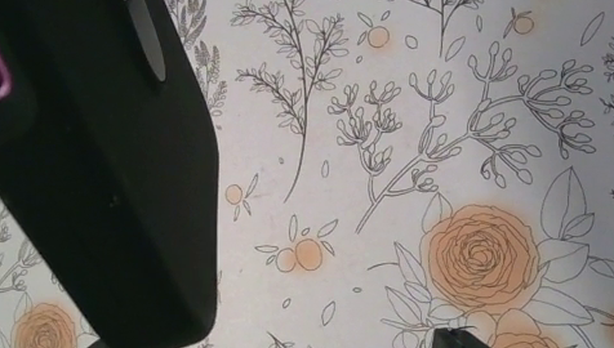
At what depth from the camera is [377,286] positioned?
0.705ft

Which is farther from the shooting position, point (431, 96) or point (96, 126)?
point (431, 96)

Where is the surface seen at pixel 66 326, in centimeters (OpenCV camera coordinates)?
(-11.4, 7.3, 25.6)

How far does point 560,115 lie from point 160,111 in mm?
166

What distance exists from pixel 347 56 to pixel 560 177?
0.09 m

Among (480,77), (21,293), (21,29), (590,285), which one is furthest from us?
(21,293)

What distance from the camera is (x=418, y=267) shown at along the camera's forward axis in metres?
0.21

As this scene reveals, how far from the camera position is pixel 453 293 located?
0.21 meters

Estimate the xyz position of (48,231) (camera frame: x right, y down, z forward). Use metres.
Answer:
(-0.027, 0.006, 0.057)

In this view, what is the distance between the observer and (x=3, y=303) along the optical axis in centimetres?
27.0

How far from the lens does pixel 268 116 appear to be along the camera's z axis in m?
0.24

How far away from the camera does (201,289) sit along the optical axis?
75 mm

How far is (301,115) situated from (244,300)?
81mm

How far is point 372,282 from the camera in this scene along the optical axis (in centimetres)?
21.5

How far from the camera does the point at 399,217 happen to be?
21.6 cm

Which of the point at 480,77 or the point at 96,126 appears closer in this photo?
the point at 96,126

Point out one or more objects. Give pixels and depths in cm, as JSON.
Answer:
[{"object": "broad black slab", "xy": [48, 114], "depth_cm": 5.2}]

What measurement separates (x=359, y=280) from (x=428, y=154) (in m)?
0.06
